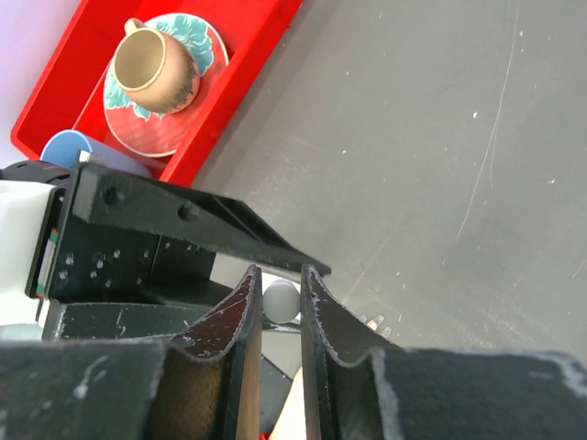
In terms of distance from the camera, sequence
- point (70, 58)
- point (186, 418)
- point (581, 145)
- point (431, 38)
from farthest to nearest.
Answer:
point (70, 58)
point (431, 38)
point (581, 145)
point (186, 418)

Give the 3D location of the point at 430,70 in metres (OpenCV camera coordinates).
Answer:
(0.172, -0.192, 0.447)

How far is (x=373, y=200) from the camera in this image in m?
0.454

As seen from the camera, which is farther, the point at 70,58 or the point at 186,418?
the point at 70,58

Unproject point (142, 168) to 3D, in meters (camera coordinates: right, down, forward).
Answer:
(-0.224, -0.082, 0.531)

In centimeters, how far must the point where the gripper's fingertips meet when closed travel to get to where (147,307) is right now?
6.7

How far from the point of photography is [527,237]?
1.312ft

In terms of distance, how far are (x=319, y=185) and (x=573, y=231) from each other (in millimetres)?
291

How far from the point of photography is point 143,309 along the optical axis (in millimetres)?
162

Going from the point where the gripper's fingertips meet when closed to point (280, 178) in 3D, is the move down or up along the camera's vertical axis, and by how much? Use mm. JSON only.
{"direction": "up", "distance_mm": 82}

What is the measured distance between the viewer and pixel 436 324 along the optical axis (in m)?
0.420

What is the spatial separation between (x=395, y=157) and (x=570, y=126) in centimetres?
19.0

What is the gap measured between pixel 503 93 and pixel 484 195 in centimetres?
12.4

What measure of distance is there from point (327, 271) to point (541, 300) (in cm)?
32.5

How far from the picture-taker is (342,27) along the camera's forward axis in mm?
486

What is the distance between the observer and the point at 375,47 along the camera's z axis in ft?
1.541

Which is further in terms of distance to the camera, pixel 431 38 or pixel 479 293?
pixel 431 38

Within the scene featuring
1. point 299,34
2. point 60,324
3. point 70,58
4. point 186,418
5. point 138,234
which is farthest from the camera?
point 70,58

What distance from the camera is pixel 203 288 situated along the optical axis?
0.685 feet

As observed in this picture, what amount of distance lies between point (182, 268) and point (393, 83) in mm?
377

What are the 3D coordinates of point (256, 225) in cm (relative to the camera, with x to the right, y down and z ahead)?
(-2.3, 0.2, 21.9)

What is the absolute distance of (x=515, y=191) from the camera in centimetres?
40.7

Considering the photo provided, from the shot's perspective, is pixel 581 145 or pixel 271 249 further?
pixel 581 145

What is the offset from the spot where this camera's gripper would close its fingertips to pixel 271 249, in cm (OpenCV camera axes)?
(-0.8, -0.7, 3.3)

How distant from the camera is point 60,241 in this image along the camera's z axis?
0.146m

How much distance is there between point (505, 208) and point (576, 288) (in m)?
0.109

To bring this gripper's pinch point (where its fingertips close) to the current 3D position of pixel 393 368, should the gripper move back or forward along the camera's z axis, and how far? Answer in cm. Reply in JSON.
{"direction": "back", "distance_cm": 11.6}
